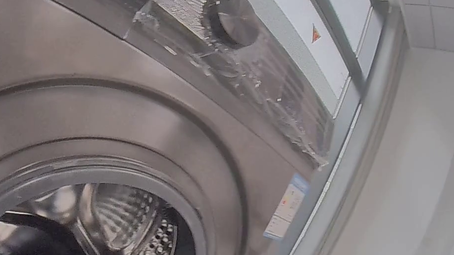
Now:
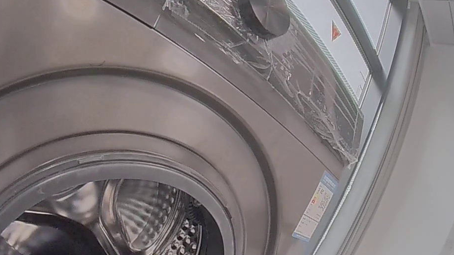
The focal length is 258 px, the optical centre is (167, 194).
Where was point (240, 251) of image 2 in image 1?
[212, 250]
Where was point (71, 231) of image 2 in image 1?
[49, 230]
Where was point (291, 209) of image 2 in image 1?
[261, 210]
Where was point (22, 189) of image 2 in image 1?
[0, 192]
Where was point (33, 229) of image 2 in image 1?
[13, 229]
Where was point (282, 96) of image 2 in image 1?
[251, 103]
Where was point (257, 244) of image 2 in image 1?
[229, 243]
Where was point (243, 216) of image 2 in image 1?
[214, 217]
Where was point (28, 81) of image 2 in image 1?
[6, 91]
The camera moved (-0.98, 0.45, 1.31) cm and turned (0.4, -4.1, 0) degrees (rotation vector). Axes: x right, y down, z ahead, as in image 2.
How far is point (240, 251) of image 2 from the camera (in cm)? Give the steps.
In image 1: (212, 250)
Lens distortion: small
Corrected for the turn = (212, 250) rotated by (-0.4, 4.1, 0) degrees = (231, 253)
Shift in x = 231 − 240 = -9 px, too small to triangulate
Depth ≈ 33.4 cm
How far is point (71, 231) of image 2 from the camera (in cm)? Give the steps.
In image 1: (49, 230)
Lens distortion: too large to triangulate
Depth ≈ 52.2 cm
